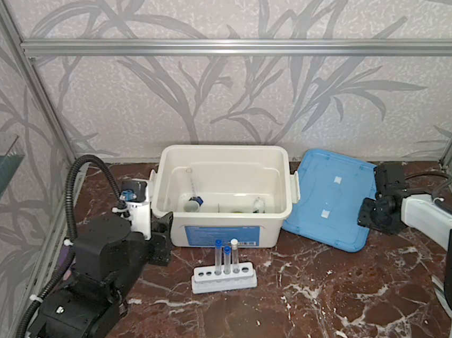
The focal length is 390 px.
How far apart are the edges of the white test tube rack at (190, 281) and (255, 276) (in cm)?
16.0
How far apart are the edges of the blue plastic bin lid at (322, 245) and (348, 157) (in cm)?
34.0
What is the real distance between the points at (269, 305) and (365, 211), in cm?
32.7
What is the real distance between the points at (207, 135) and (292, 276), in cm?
51.2
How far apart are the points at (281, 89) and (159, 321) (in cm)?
69.1
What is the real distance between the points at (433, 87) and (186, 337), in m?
0.935
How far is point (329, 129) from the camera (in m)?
1.212
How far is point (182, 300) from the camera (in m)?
0.949
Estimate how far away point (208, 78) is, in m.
1.065
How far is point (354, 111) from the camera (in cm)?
115.8
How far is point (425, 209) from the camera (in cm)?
69.0
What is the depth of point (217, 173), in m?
1.072
